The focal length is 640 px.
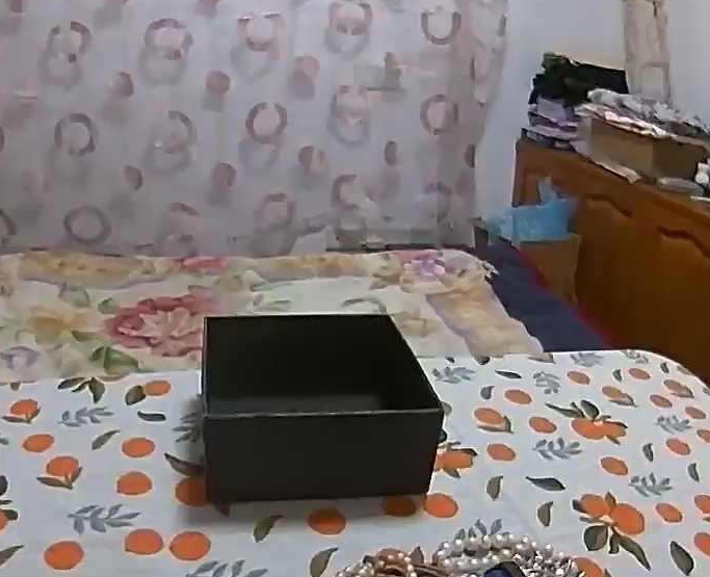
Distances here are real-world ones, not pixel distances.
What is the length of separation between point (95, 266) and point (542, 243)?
1.362m

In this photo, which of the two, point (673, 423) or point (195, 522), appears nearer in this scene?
point (195, 522)

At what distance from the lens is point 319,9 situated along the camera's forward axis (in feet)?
6.808

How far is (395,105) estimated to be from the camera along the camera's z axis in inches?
88.29

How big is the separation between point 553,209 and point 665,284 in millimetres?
498

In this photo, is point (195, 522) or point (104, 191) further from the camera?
point (104, 191)

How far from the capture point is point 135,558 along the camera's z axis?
282mm

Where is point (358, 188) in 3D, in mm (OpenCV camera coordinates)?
(18, -362, 2319)

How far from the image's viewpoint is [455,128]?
2.314 meters

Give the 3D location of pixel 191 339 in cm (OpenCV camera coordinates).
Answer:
(-30.1, 9.3, 115.5)

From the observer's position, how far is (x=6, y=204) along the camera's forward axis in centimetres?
196.6

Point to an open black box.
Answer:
(317, 407)

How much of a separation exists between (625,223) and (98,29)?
1.773 meters

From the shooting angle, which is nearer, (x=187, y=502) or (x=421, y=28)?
(x=187, y=502)

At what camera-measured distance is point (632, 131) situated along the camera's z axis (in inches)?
70.67

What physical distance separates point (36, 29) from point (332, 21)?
98.8cm

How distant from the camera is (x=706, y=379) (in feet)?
5.064

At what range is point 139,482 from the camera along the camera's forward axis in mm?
338
